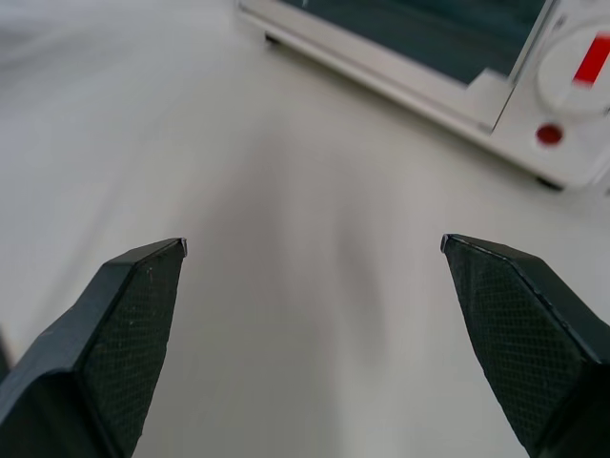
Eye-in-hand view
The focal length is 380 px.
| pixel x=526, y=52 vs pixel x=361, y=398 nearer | pixel x=361, y=398 |
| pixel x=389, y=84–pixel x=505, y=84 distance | 7.4 centimeters |
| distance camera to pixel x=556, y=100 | 20.2 centimeters |
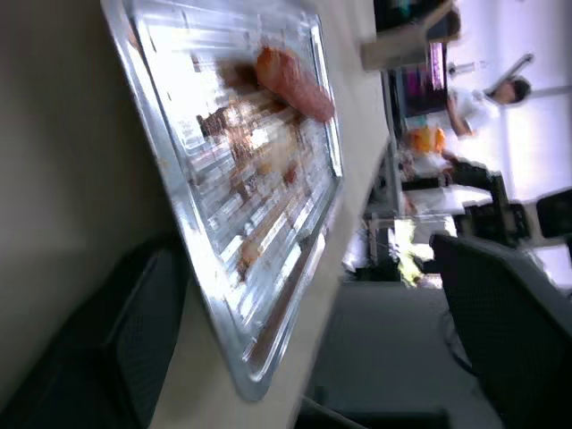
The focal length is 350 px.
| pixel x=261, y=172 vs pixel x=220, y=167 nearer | pixel x=220, y=167 |
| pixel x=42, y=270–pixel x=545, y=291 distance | 9.6 centimeters |
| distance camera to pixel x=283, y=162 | 18.0 centimeters |
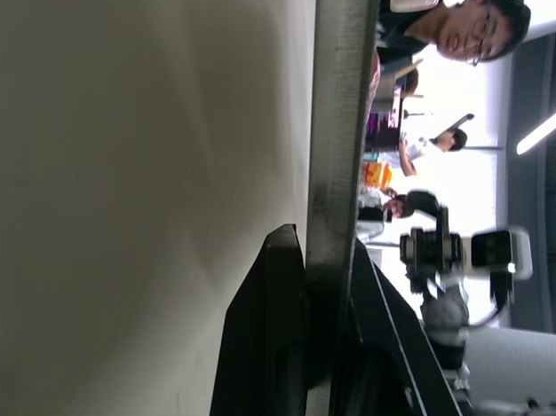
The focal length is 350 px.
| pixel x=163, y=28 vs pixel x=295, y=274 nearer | pixel x=295, y=274 |
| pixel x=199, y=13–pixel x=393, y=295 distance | 10.3 centimeters |
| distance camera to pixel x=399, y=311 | 6.7 centimeters |
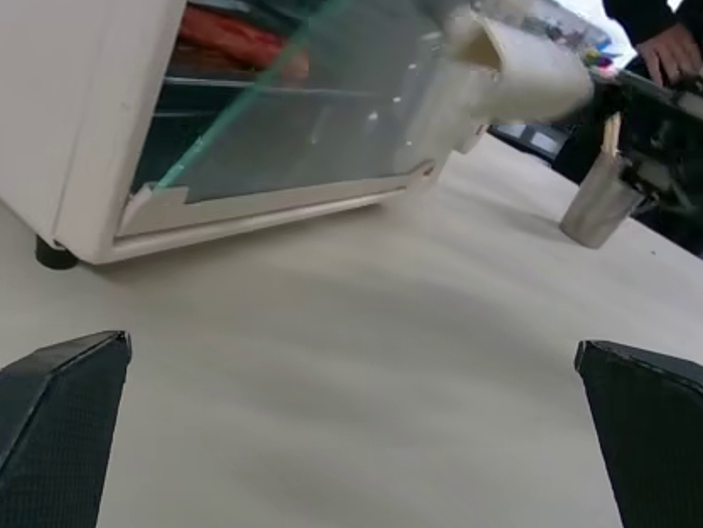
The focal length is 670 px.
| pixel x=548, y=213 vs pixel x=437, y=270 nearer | pixel x=437, y=270 |
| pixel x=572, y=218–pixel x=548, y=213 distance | 5.3 centimeters |
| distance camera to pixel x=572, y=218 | 61.4 centimeters |
